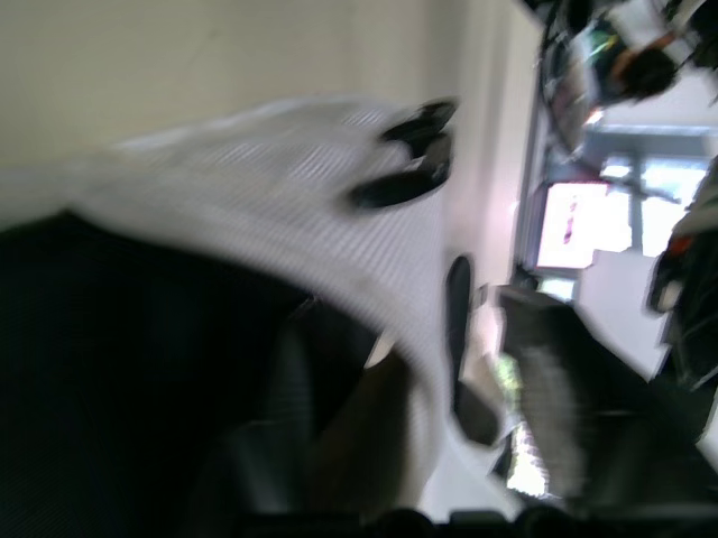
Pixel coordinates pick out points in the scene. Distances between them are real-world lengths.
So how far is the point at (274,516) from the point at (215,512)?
around 0.4 inches
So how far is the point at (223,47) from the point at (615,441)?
around 5.9 inches
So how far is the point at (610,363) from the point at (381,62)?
around 8.5 inches
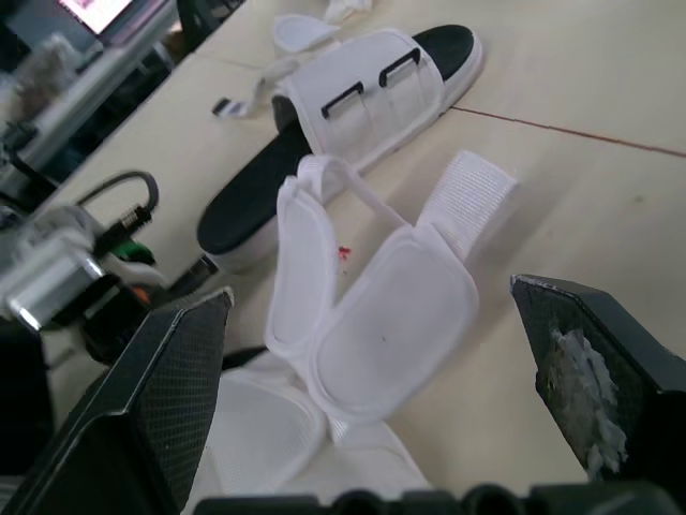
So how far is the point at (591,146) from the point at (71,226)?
around 11.9 inches
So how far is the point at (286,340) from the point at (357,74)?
around 7.5 inches
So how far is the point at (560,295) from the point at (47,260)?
around 8.9 inches
